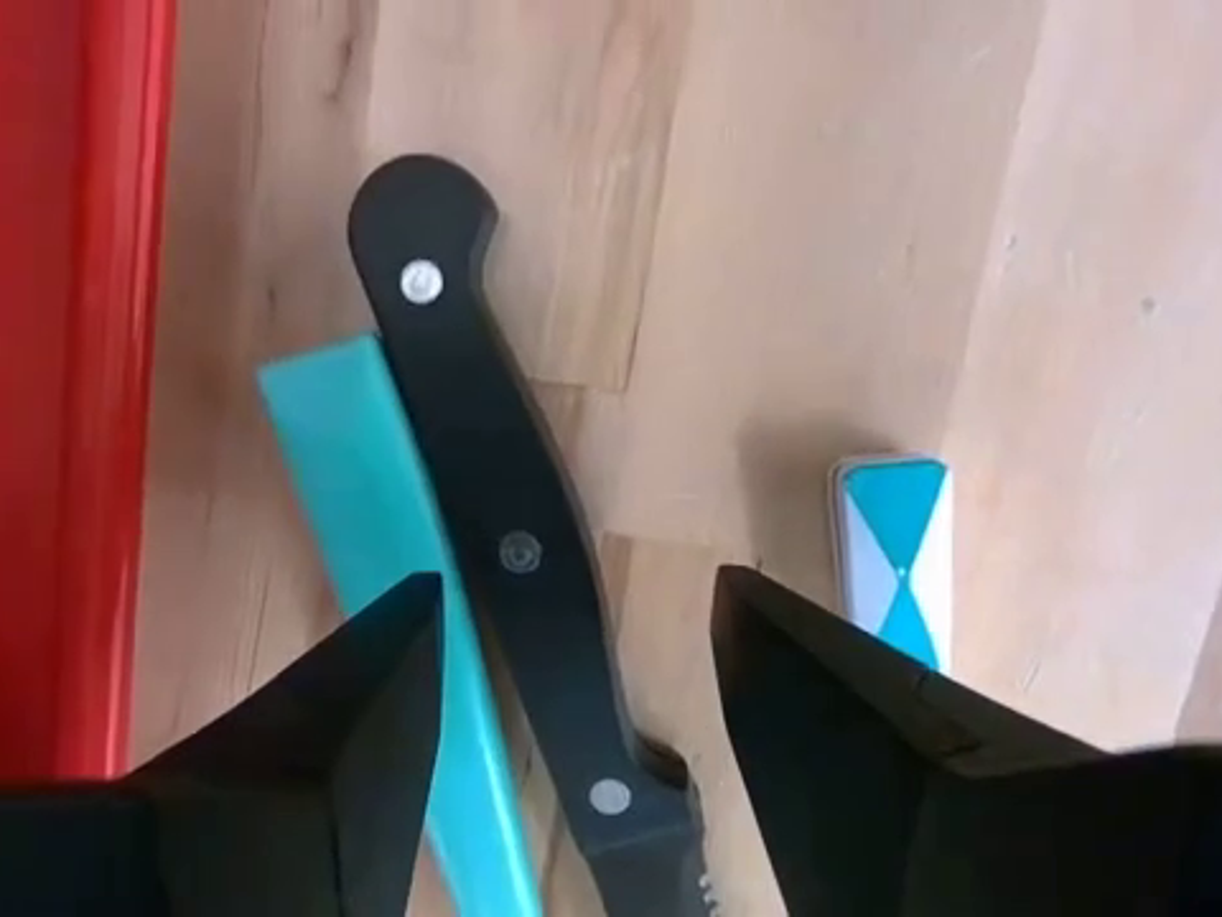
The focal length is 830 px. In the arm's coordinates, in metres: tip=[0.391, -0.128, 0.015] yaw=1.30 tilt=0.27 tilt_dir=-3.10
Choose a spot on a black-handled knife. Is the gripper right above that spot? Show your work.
Black-handled knife: at (505, 546)
Spot straight below the gripper: (574, 584)
Offset right in the image ≈ -0.010 m
Offset up in the image ≈ 0.006 m
Image right, in the arm's axes = (cos(yaw), sin(yaw)) = (cos(1.30), sin(1.30)) = (0.267, 0.964)
Image up, in the arm's axes = (-sin(yaw), cos(yaw)) = (-0.964, 0.267)
Move = offset right * image right + offset up * image up = -0.010 * (0.267, 0.964) + 0.006 * (-0.964, 0.267) = (-0.008, -0.008) m
Goal = tip + move = (0.391, -0.128) + (-0.008, -0.008) = (0.383, -0.136) m
Length of the move = sqrt((-0.008)^2 + (-0.008)^2) = 0.011 m
Lined up (within 0.02 m)? 0.011 < 0.02, so yes
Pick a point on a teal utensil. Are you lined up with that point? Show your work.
Teal utensil: at (393, 546)
Spot straight below the gripper: (574, 584)
Offset right in the image ≈ -0.025 m
Offset up in the image ≈ 0.005 m
Image right, in the arm's axes = (cos(yaw), sin(yaw)) = (cos(1.30), sin(1.30)) = (0.267, 0.964)
Image up, in the arm's axes = (-sin(yaw), cos(yaw)) = (-0.964, 0.267)
Move = offset right * image right + offset up * image up = -0.025 * (0.267, 0.964) + 0.005 * (-0.964, 0.267) = (-0.011, -0.023) m
Goal = tip + move = (0.391, -0.128) + (-0.011, -0.023) = (0.380, -0.151) m
Length of the move = sqrt((-0.011)^2 + (-0.023)^2) = 0.025 m
Lined up (within 0.02 m)? 0.025 >= 0.02, so no
